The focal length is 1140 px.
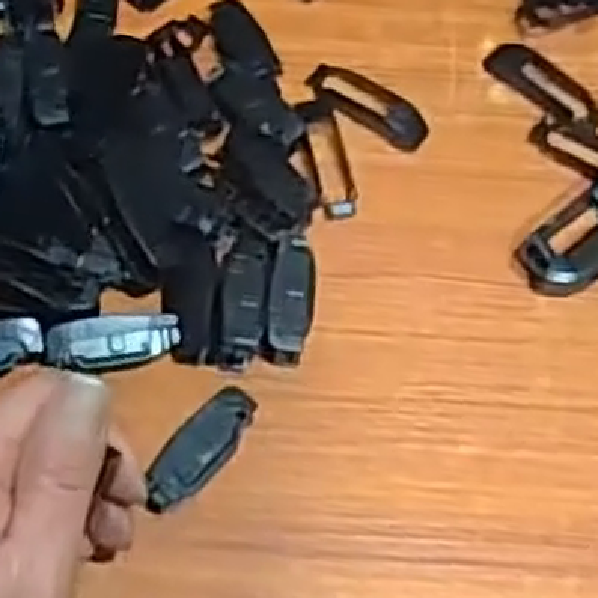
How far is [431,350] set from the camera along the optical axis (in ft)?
1.477

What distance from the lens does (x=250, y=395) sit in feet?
1.426

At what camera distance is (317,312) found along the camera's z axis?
450mm

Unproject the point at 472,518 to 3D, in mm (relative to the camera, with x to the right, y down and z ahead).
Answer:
(61, 76, 425)

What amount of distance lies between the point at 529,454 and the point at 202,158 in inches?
6.63

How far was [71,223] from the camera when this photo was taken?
42.5 cm

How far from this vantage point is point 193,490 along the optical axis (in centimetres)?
41.3

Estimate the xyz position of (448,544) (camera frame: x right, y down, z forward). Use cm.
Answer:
(5.1, 8.4, 42.0)

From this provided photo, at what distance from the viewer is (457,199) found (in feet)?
1.573

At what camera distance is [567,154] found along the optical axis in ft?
1.607

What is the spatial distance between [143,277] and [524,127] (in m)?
0.182

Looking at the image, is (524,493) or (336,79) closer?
(524,493)

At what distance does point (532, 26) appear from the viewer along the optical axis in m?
0.517

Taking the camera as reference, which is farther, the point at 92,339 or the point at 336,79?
the point at 336,79

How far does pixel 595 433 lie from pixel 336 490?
99 mm

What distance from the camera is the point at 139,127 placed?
0.455m

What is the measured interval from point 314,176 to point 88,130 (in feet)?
0.311

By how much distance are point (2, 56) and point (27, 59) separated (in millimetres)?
11

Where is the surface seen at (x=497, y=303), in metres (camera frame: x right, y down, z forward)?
(0.078, 0.001, 0.462)

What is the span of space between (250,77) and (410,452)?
0.169m
